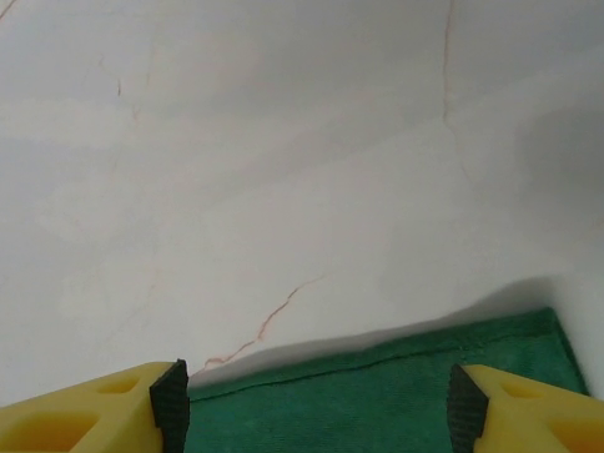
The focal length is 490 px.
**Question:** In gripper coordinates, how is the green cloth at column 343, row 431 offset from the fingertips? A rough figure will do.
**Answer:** 0 inches to the right / 2 inches down / 1 inch forward

